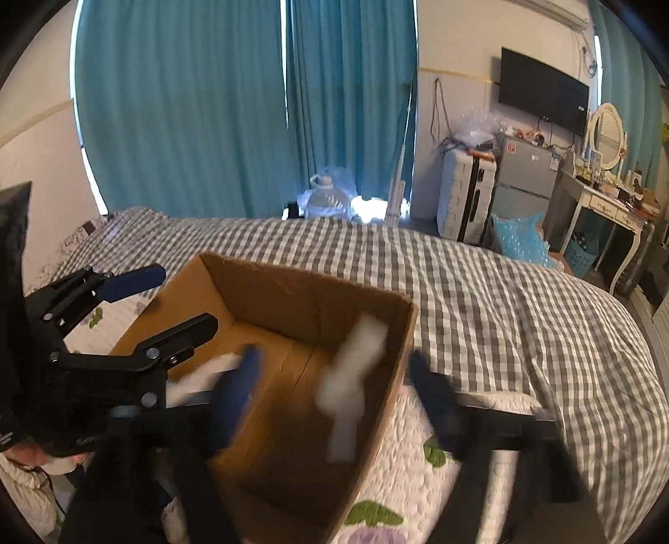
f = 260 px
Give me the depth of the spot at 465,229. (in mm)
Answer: 1414 mm.
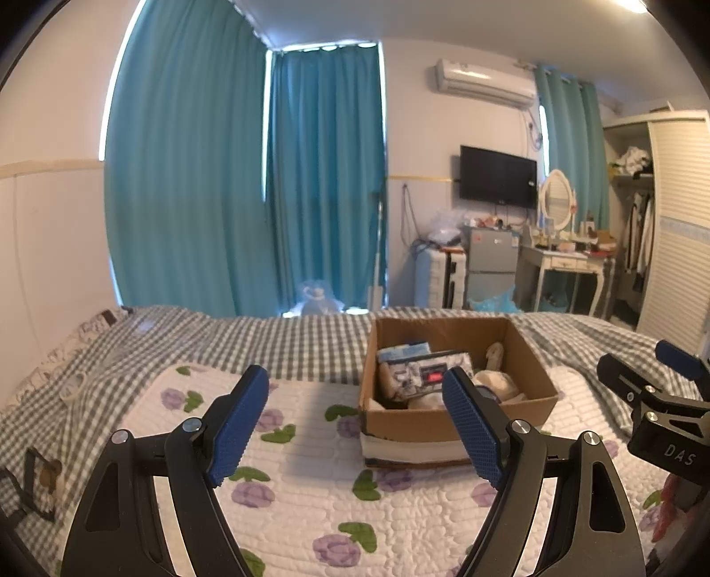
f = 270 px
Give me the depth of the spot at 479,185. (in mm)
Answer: 1811 mm.
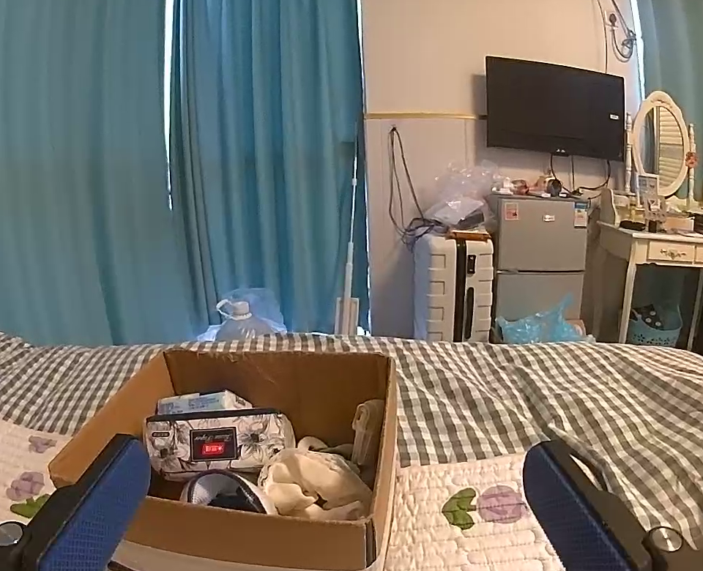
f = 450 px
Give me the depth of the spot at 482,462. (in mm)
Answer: 386 mm.
